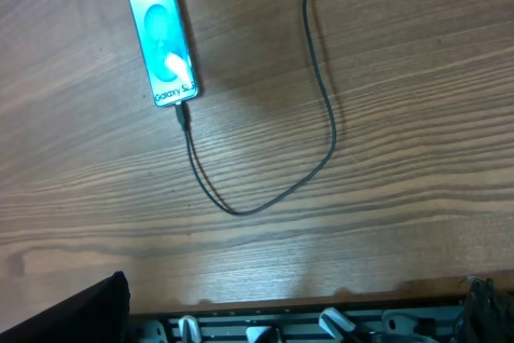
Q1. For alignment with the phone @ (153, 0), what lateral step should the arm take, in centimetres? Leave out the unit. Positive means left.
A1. 17.7

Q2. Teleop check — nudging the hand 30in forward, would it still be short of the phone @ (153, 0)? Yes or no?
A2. No

